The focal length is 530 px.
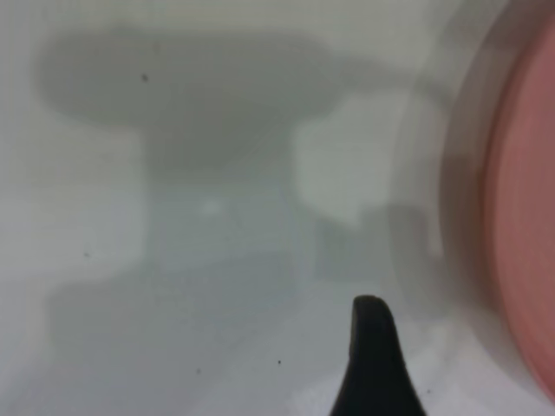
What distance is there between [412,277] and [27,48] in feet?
0.494

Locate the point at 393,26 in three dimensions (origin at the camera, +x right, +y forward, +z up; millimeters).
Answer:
(38, 186, 65)

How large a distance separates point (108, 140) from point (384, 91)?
0.312 ft

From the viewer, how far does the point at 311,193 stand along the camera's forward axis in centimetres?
18.6

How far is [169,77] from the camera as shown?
17.3cm

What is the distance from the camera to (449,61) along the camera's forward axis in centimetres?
19.1

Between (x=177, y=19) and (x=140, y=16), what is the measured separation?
0.037 ft

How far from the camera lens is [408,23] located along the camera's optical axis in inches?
7.35

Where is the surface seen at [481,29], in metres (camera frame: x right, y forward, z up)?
(0.071, 0.192, 0.066)

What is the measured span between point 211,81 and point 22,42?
58 mm

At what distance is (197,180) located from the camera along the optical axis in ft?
0.583

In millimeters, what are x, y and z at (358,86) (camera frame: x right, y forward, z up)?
(26, 185, 44)

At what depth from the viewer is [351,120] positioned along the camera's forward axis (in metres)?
0.186

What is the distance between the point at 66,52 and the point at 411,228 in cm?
13.1

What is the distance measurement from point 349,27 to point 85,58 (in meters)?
0.087

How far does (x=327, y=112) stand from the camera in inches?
7.25

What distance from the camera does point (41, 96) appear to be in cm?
16.6

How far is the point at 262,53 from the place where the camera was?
0.583ft
